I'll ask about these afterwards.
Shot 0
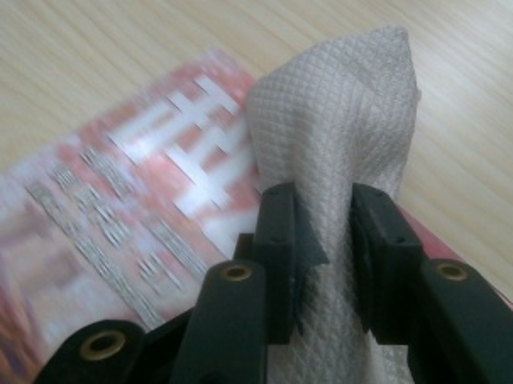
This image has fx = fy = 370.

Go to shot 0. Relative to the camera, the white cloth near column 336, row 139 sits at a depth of 9 cm.
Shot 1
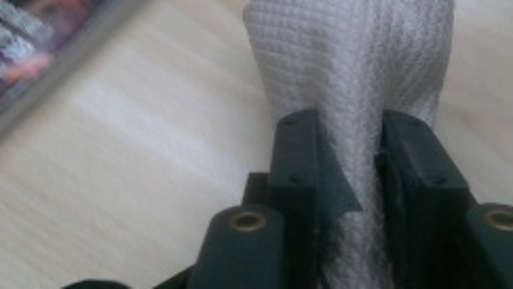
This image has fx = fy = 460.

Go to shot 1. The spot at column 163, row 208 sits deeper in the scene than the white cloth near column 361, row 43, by 4 cm.
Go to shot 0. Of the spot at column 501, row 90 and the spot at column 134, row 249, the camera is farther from the spot at column 501, row 90.
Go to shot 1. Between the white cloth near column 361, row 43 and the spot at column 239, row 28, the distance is 8 cm.
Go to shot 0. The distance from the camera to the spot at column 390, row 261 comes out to 7 cm.
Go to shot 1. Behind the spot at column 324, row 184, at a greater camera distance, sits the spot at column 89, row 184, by 6 cm.
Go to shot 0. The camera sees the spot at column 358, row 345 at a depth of 8 cm.
